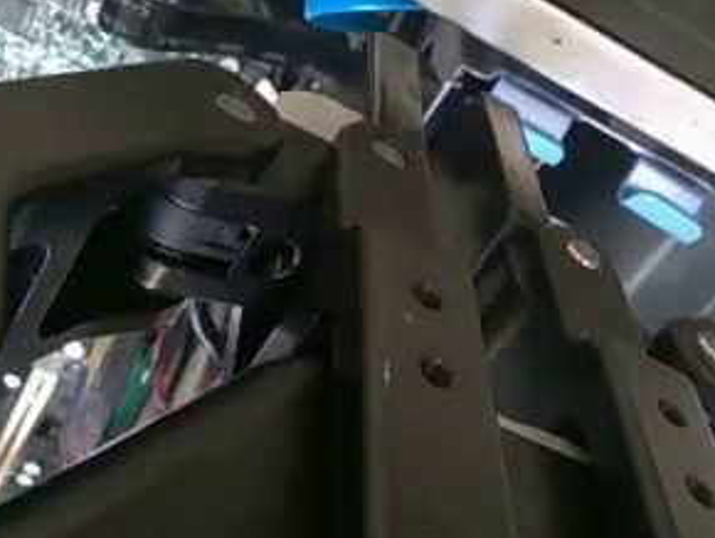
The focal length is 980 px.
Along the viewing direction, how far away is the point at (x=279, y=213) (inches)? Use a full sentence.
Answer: In camera coordinates, the point at (x=279, y=213) has a depth of 4.2 in.
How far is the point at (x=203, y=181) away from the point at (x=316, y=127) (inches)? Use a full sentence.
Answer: The distance separating the point at (x=203, y=181) and the point at (x=316, y=127) is roughly 0.9 in.
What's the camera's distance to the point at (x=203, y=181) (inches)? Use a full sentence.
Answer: The distance between the lens and the point at (x=203, y=181) is 4.0 in.
